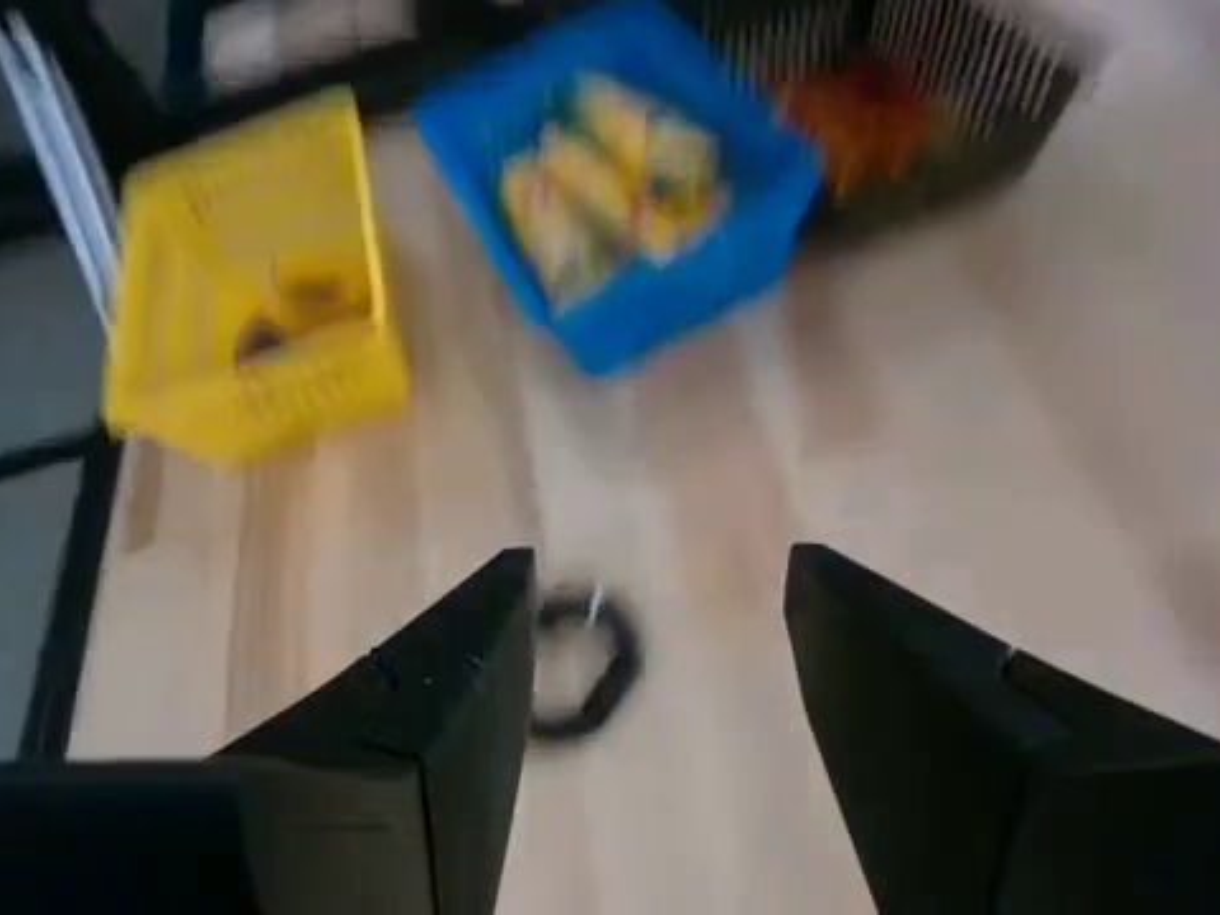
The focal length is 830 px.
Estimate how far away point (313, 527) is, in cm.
32.4
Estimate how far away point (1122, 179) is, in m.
0.32
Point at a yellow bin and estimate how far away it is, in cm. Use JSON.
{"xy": [207, 397], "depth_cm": 30.2}
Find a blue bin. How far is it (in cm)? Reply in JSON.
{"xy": [623, 41], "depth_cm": 36.1}
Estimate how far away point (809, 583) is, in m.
0.10
